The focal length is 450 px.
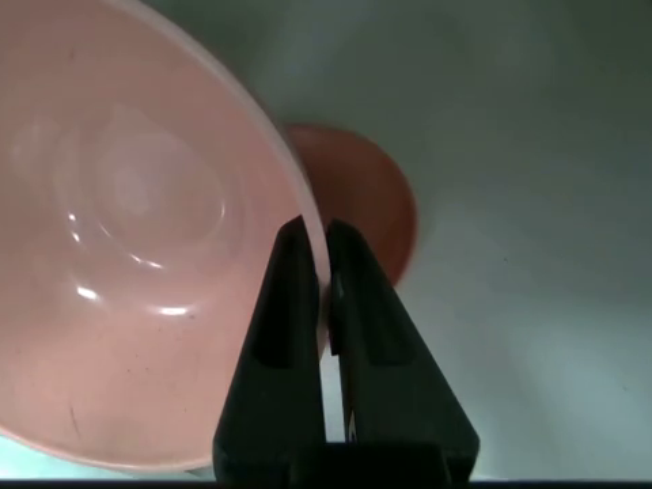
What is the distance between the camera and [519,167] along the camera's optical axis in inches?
9.63

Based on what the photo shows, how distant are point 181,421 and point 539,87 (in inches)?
10.37

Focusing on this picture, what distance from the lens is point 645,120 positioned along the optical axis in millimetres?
247

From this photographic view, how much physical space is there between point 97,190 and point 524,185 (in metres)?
0.20

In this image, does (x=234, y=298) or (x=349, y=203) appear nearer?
(x=234, y=298)

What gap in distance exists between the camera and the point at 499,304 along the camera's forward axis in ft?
0.68

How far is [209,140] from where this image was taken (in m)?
0.14

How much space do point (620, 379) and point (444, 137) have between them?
0.15 meters

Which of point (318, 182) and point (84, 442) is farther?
point (318, 182)

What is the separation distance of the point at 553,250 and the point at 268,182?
0.501 feet

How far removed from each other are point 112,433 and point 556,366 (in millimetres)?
175

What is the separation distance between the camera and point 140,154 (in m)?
0.15

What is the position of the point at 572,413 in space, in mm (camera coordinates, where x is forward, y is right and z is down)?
(182, 96, 67)

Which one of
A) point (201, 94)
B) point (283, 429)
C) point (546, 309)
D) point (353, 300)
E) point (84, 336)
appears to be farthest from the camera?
point (546, 309)

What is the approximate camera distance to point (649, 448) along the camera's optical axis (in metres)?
0.17

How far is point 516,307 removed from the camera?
0.21 metres

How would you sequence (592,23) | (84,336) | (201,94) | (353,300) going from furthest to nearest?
(592,23) > (84,336) > (201,94) > (353,300)

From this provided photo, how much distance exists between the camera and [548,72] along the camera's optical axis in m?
0.28

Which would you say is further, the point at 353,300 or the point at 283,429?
the point at 353,300

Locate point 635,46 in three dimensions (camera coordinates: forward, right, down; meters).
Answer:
(0.275, 0.180, -0.116)

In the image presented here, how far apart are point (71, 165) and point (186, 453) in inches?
4.17

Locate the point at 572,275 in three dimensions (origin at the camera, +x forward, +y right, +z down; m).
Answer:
(0.210, 0.111, 0.014)

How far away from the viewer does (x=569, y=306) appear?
0.666 feet
